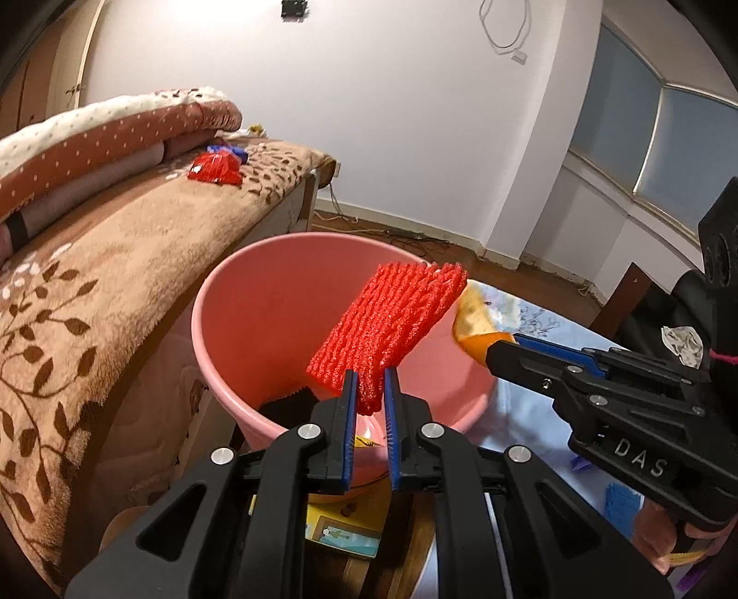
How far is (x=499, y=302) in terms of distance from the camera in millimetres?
312

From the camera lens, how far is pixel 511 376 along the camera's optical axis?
0.400 feet

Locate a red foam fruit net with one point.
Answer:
(392, 318)

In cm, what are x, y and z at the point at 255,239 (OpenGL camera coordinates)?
(-18.4, 10.5, -42.4)

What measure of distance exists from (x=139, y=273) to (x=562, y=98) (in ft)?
6.281

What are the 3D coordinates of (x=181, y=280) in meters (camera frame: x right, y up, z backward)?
(-0.179, 0.023, -0.227)

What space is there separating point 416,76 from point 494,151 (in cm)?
63.2

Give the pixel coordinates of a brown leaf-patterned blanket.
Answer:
[92, 277]

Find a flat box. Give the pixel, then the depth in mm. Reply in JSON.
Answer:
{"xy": [342, 530], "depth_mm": 249}

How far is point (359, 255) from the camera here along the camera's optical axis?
0.284m

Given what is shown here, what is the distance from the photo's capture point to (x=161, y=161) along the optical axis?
39.1 cm

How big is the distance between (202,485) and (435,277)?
0.137 m

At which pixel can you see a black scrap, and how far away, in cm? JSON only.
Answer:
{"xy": [286, 406], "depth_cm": 34.5}

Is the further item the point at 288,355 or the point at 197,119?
the point at 197,119

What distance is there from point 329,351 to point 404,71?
164.9 centimetres

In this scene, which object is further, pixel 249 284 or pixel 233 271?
pixel 249 284

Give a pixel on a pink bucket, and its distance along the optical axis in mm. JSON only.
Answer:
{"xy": [240, 286], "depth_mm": 217}

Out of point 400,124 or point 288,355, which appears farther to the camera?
point 400,124

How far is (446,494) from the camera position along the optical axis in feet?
0.178

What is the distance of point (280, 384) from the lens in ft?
1.122

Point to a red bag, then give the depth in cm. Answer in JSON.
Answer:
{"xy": [215, 168], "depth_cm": 36.9}

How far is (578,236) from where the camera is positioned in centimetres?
173.2

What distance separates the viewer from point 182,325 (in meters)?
0.236
